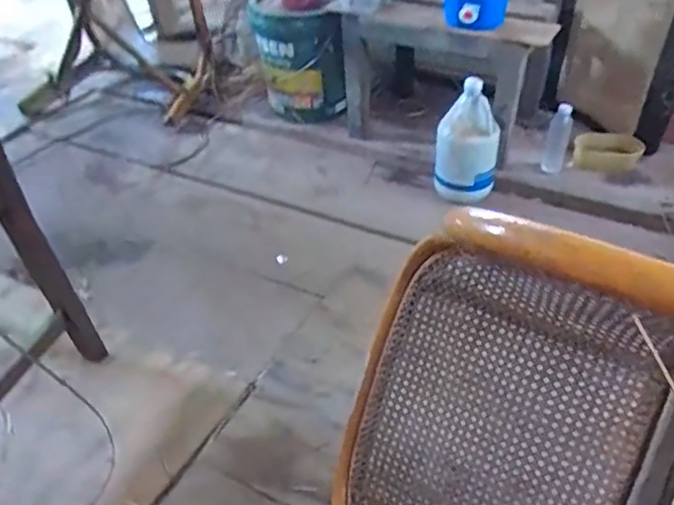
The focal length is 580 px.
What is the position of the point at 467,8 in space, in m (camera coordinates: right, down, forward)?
(0.320, -0.581, 1.424)

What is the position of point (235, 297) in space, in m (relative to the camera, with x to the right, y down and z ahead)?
(-0.237, 0.110, 1.392)

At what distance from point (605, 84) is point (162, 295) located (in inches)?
56.14

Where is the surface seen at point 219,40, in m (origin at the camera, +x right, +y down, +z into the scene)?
(-0.427, -0.783, 2.291)

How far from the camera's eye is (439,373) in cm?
82.9

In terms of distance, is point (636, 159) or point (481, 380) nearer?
point (481, 380)

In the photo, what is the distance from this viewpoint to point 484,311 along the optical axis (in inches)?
31.01

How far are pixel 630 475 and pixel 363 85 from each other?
146.6cm

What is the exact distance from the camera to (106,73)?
2198 millimetres

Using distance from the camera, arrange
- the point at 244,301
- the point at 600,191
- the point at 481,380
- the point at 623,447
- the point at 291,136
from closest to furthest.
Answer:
the point at 623,447 → the point at 481,380 → the point at 244,301 → the point at 600,191 → the point at 291,136

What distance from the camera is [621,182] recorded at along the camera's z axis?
160.2cm

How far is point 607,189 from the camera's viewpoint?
1551mm

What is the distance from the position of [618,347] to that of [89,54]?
6.551 feet

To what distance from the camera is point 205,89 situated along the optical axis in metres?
2.062

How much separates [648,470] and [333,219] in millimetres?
1067

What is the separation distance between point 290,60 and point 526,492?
1.441 metres

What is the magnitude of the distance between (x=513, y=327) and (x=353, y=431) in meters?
0.321

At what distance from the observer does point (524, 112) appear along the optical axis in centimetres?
184.0

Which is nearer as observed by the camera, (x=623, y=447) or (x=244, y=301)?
(x=623, y=447)

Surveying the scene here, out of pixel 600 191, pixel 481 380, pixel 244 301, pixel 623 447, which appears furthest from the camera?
pixel 600 191

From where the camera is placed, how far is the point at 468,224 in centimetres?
46.3

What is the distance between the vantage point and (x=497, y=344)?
77.3 centimetres
